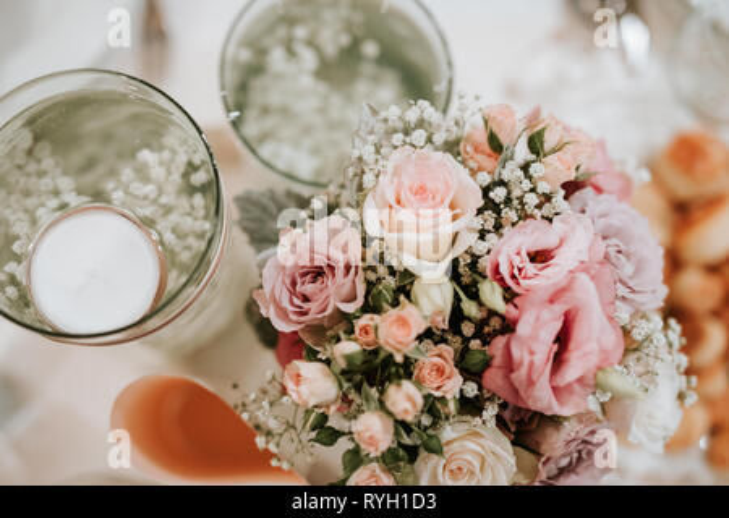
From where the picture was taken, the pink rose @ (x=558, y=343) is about 17.7 in away.
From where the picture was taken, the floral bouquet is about 18.2 in away.
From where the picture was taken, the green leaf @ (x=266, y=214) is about 22.7 in away.
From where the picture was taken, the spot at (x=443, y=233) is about 17.6 in away.
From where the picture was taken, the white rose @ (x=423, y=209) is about 17.5 in away.
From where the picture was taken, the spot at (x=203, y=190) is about 22.3 in away.
